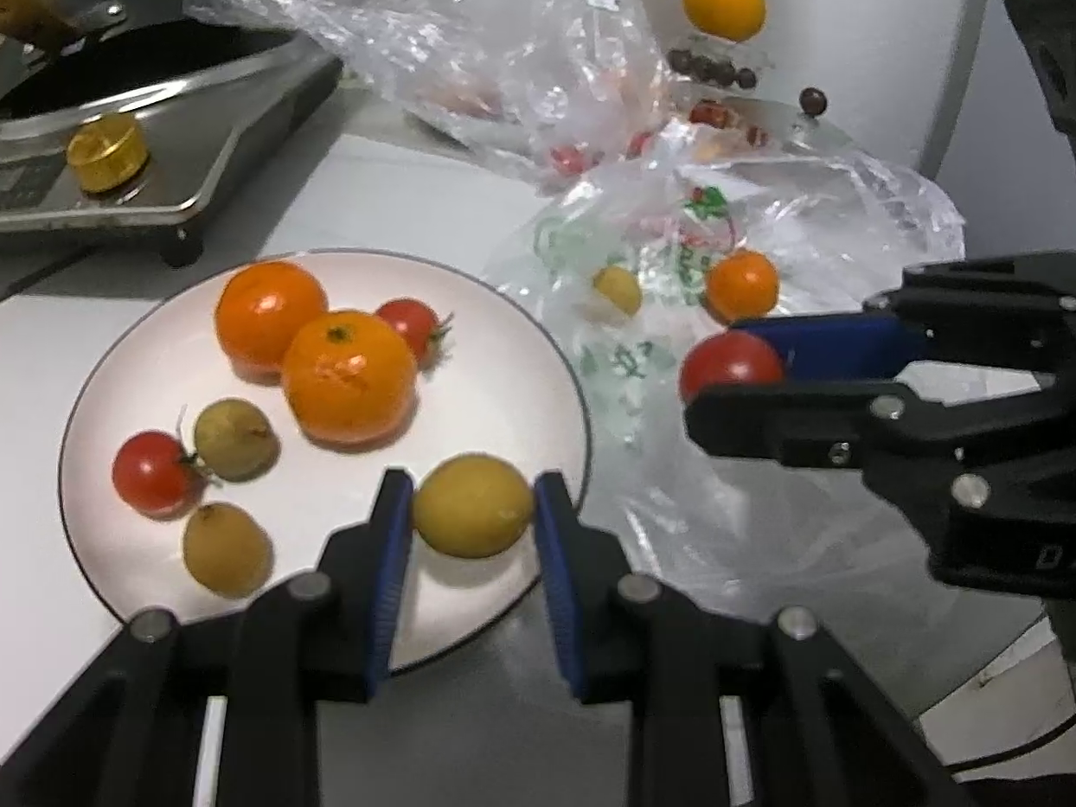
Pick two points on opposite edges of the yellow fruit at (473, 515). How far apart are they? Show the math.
Physical size ≈ 2.4 cm
Opposite edges: (473, 452), (473, 560)
Size in pixels = 560 − 452 = 108 px
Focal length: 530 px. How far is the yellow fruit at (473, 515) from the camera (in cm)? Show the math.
Distance from the camera = focal length × physical size / size in pixels = 530 × 2.4 / 108 = 11.8 cm
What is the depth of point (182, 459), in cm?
14.7
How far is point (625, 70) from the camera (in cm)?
34.9
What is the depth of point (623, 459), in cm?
18.7
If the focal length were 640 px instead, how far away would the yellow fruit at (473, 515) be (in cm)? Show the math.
Distance from the camera = focal length × physical size / size in pixels = 640 × 2.4 / 108 = 14.2 cm
